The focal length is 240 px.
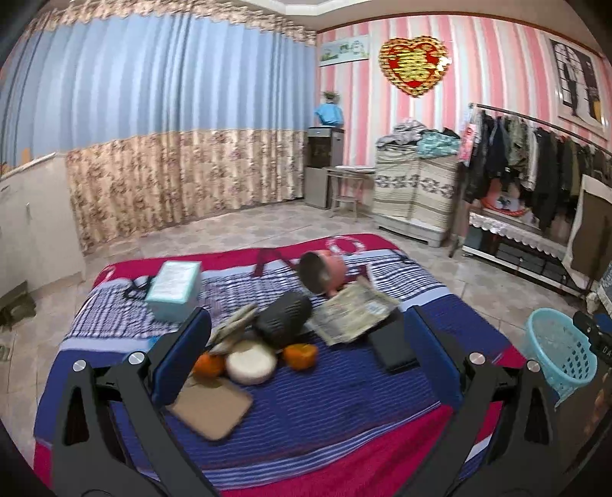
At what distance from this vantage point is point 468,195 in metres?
1.518

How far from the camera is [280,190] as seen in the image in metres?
2.960

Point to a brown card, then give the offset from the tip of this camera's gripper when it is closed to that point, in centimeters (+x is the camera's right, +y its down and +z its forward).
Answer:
(209, 404), offset (-10.8, 14.6, 7.3)

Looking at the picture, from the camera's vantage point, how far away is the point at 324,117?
2.585m

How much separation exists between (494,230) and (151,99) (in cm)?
323.7

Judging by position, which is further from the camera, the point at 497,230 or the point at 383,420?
the point at 497,230

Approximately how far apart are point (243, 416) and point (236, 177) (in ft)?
8.530

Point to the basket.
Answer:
[561, 351]

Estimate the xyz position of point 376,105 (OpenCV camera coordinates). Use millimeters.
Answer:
(823, -1605, 2333)

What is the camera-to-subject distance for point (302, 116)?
2.782 meters

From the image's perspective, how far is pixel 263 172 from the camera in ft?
8.926

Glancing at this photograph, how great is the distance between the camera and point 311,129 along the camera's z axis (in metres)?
2.708

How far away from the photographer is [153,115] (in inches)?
62.76

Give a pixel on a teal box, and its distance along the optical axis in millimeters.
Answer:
[175,285], 329 millimeters

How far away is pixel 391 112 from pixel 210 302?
2.685m

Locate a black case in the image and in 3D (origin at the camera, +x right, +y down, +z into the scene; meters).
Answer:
(390, 343), at (0.115, 0.136, 0.288)

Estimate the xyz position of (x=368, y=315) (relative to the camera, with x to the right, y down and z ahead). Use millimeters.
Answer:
(91, 105, 329)

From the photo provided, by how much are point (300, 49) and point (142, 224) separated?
9.439ft

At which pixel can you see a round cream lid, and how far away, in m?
(251, 363), 0.251 m

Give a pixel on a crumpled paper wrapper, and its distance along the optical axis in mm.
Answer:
(354, 311), 342 mm

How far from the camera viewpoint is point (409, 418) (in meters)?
0.187

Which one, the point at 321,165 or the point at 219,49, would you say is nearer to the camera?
the point at 219,49
